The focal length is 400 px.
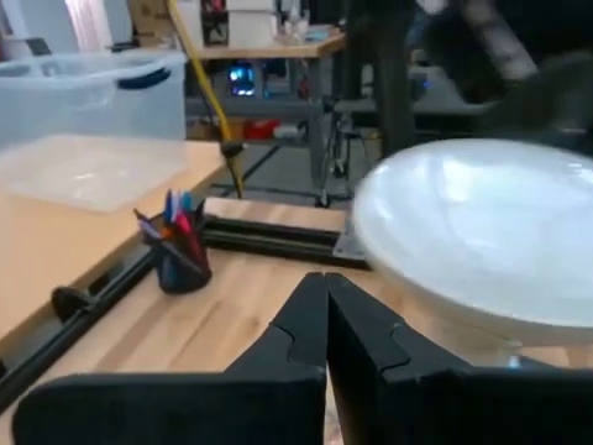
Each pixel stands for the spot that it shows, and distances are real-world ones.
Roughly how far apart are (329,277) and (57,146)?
0.78 meters

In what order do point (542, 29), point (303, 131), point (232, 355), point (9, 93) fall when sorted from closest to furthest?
point (542, 29) → point (232, 355) → point (9, 93) → point (303, 131)

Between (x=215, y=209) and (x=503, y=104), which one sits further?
(x=215, y=209)

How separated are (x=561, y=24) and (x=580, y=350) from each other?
37.8 cm

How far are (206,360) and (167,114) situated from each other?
532 mm

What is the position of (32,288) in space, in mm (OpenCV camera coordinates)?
(-387, 97, 574)

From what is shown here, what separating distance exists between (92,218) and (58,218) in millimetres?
69

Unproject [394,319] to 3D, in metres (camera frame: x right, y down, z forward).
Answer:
(0.019, 0.019, 0.078)

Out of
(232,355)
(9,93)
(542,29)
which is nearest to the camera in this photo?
(542,29)

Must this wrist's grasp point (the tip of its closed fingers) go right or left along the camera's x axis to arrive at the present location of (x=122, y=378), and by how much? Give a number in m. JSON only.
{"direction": "left", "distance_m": 0.023}

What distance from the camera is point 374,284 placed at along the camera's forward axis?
1.882 feet

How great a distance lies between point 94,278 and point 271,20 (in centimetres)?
163.3

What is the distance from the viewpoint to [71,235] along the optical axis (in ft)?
2.32

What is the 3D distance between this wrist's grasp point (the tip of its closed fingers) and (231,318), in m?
0.45

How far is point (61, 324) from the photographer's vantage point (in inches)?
20.71

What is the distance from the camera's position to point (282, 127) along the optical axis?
2133mm

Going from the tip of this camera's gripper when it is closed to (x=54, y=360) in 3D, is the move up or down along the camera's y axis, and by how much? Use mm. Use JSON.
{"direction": "down", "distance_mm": 148}

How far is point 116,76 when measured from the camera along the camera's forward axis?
66.4cm

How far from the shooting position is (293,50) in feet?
5.98

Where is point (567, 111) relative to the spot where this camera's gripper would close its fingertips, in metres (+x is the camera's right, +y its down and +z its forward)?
(0.139, -0.080, 0.108)

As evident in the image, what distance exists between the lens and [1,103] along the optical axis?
2.331 ft

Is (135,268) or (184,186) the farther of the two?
(184,186)

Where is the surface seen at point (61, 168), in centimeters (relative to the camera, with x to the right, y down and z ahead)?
(-45.1, -10.3, 75.3)

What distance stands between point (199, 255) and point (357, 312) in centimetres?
51.2

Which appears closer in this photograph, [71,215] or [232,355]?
[232,355]

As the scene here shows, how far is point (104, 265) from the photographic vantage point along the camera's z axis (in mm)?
637

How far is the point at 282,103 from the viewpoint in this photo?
2.00 m
